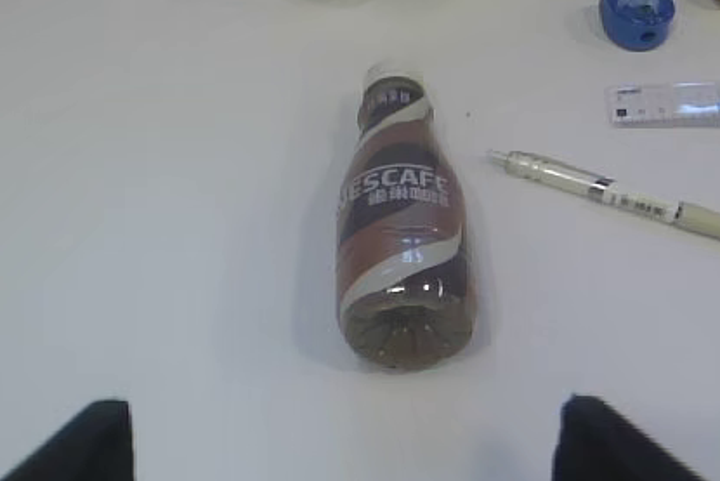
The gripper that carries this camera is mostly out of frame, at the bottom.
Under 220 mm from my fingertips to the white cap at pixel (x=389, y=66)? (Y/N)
N
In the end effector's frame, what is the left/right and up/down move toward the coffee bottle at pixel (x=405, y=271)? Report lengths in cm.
right 2.6 cm and down 5.9 cm
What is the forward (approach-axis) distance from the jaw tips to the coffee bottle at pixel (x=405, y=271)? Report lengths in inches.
7.9 in
